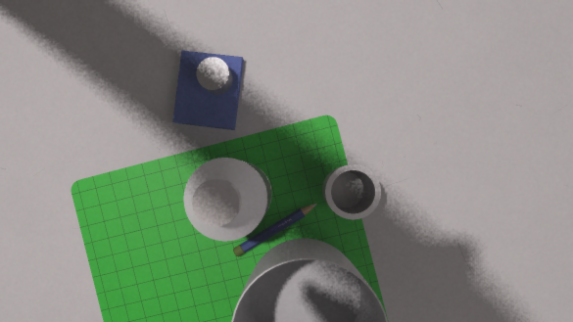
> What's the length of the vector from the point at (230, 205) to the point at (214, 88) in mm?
Approx. 136 millimeters
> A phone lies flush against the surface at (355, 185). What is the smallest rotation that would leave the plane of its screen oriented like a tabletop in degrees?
Approx. 1°
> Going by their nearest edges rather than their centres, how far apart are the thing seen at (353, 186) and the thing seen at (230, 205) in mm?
Approx. 44 millimeters
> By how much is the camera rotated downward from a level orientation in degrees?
Approx. 88°
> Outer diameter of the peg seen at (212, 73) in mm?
Approx. 28 millimeters
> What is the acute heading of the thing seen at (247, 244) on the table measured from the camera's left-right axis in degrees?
Approx. 32°
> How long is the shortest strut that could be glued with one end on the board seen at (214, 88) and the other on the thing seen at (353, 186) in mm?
Approx. 93 millimeters
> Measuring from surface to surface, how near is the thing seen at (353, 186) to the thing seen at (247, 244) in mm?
Approx. 8 millimeters
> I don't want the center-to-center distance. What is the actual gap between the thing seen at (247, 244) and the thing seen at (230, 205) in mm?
Approx. 10 millimeters
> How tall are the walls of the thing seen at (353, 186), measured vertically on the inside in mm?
Approx. 49 millimeters
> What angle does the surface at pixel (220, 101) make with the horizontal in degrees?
Approx. 0°
